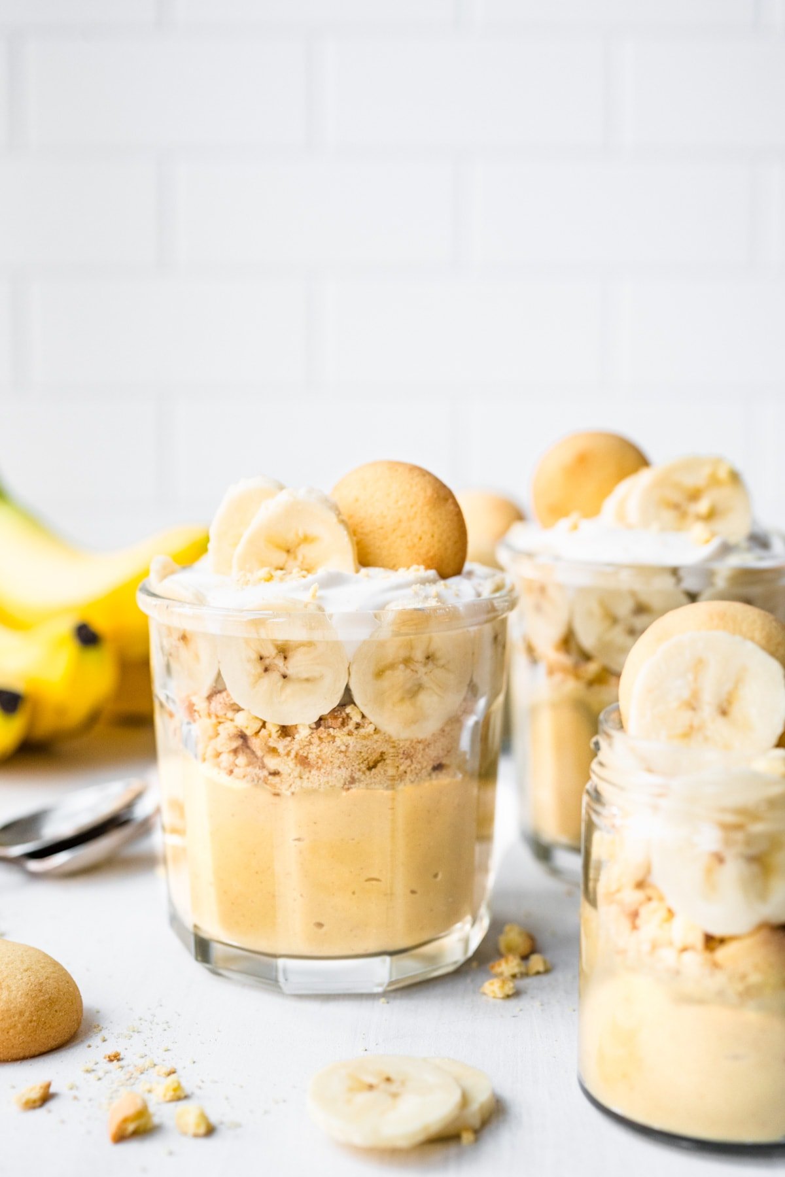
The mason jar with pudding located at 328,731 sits 0.411 m from the camera.
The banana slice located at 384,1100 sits 0.370 m from the camera.
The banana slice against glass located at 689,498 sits 0.501 m from the camera.
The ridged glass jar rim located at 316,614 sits 0.406 m from the camera.
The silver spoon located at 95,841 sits 0.511 m from the camera.
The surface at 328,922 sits 0.426 m from the camera.
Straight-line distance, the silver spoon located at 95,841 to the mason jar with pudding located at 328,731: 0.127 m.
